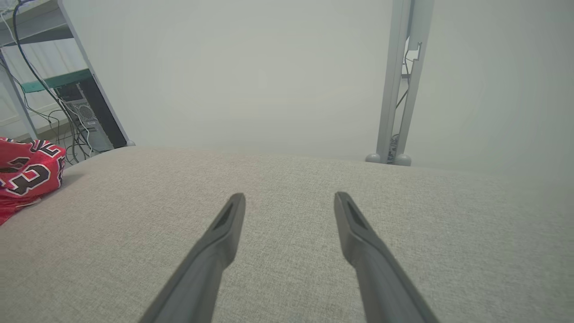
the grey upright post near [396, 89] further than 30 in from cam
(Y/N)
N.
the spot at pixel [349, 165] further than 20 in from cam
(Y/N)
N.
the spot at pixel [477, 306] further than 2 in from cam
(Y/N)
Y.
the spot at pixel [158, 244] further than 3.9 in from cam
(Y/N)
Y.
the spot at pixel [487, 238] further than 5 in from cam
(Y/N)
Y.
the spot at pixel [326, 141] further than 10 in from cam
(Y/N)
Y.
